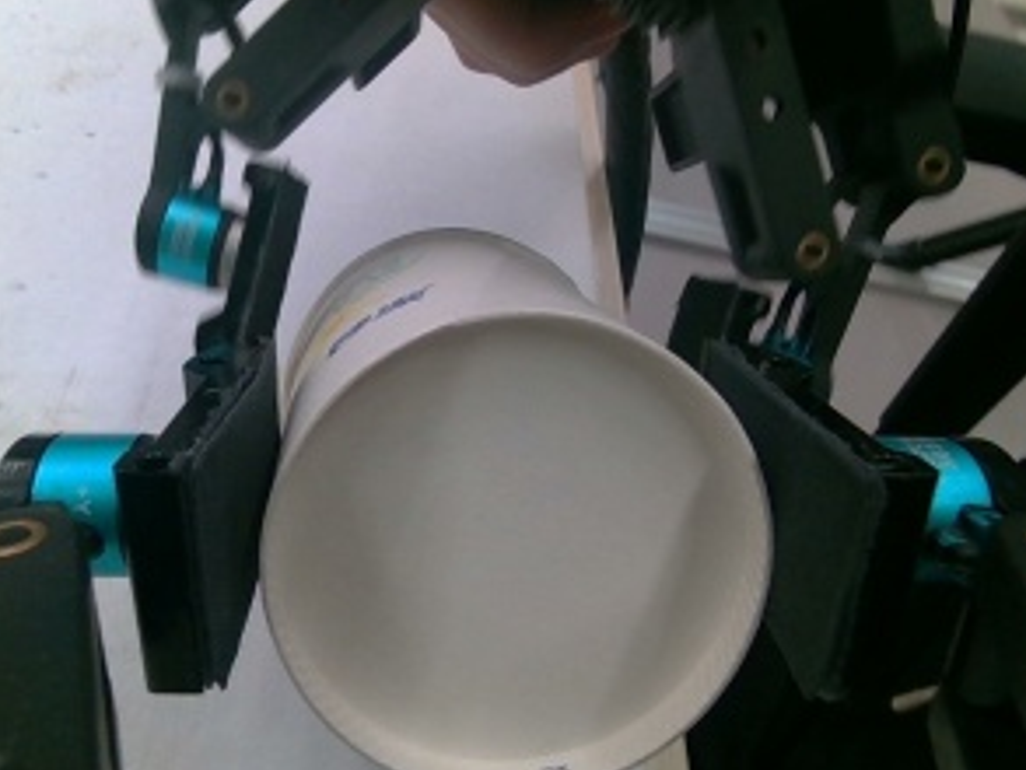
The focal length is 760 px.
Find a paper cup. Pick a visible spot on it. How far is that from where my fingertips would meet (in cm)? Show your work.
Where the fingertips would meet: at (491, 426), depth: about 11.2 cm
Paper cup: at (516, 551), depth: about 8.1 cm
Ahead = object depth - fingertip depth = 8.1 - 11.2 = -3.1 cm
Right of the fingertips: about 0.0 cm
Down from the fingertips: about 1.2 cm
Straight-line distance = sqrt(ahead^2 + right^2 + down^2) = sqrt((-3.1)^2 + 0.0^2 + 1.2^2) = 3.3 cm
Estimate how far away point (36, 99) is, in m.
0.297
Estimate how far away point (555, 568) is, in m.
0.082
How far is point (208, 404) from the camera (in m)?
0.087
